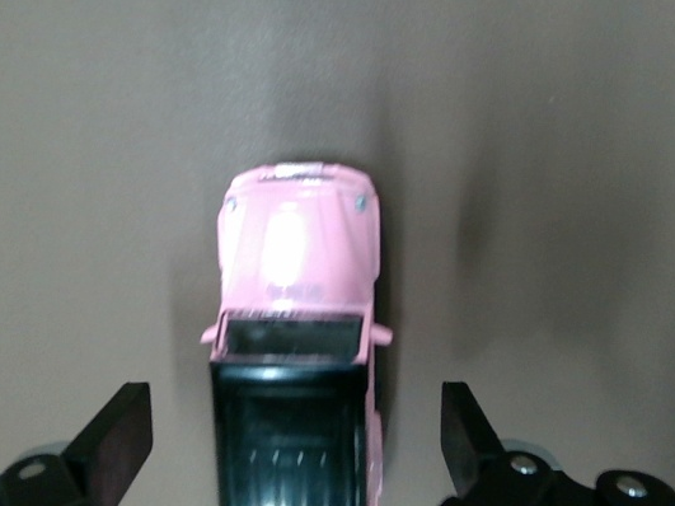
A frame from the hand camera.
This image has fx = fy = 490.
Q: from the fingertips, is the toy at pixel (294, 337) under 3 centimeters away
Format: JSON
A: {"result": false}
